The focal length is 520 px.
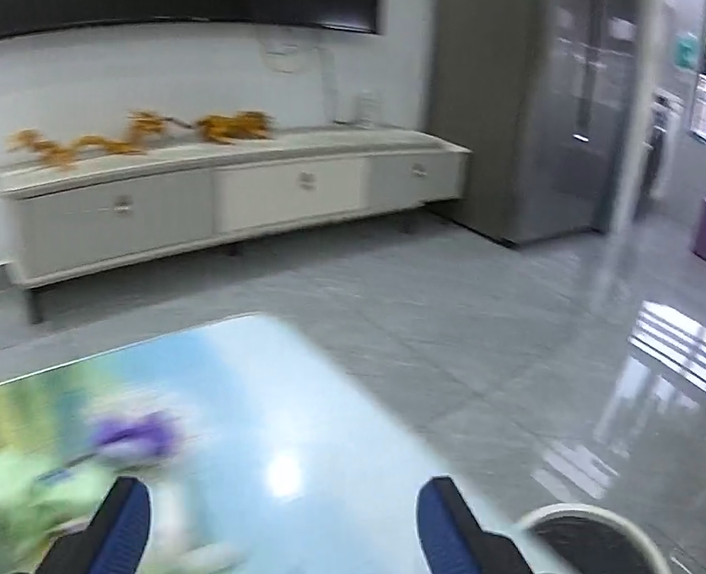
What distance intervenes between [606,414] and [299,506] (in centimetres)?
118.1

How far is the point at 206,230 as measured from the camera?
1.56 metres

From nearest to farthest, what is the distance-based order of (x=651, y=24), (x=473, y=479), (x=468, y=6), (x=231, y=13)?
1. (x=473, y=479)
2. (x=231, y=13)
3. (x=468, y=6)
4. (x=651, y=24)

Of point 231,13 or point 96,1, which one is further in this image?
point 231,13

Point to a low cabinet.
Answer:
(225, 203)

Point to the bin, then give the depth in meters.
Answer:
(643,549), 0.544 meters

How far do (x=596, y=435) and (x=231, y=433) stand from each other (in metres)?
1.08

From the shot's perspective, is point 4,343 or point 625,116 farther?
point 625,116

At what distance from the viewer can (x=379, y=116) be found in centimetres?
221.5

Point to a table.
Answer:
[343,457]

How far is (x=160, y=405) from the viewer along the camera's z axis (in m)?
0.40

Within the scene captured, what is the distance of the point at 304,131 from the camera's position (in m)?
1.92

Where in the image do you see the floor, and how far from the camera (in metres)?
(503,354), 1.444 metres

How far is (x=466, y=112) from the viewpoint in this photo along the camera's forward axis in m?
2.19

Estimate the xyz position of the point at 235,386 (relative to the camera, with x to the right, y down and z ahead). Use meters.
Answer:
(-0.102, 0.086, 0.438)

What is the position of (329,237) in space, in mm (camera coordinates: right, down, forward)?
(-92, -197, 2061)

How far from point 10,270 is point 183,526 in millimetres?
1513

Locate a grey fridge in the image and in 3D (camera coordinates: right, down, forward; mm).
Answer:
(537, 59), at (757, -920, 1853)

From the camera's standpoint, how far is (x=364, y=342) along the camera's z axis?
4.619 feet

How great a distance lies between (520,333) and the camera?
5.148 ft

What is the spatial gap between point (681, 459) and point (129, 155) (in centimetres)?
175.9

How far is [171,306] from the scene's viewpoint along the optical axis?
144.7 centimetres
